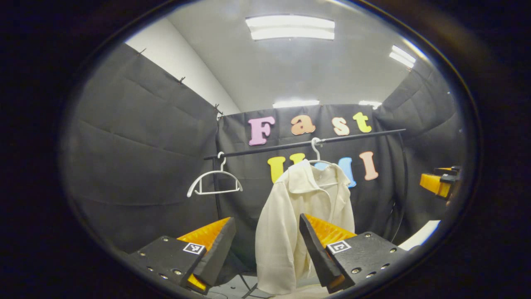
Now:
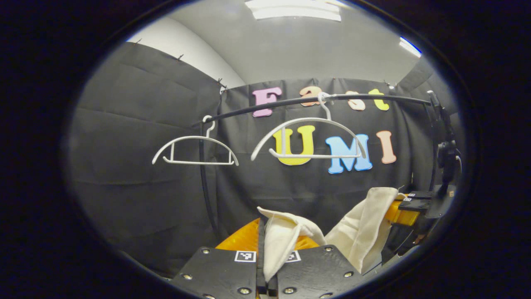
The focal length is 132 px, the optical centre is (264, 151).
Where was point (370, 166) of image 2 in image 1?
[354, 184]
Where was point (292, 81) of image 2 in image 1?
[284, 110]
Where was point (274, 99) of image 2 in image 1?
[268, 129]
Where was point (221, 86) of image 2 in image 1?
[218, 112]
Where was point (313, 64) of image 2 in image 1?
[302, 88]
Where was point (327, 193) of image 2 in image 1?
hidden
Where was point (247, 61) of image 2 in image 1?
[240, 84]
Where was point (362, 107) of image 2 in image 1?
[347, 132]
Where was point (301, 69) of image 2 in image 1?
[290, 93]
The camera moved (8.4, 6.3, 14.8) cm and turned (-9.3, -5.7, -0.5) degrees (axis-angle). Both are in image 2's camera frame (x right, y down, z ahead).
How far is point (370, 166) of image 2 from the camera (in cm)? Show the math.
Match in image 1: (354, 184)
Lens distortion: too large to triangulate
Depth: about 80.6 cm
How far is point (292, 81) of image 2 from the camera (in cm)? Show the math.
Match in image 1: (284, 110)
Lens distortion: too large to triangulate
Depth: about 122.2 cm
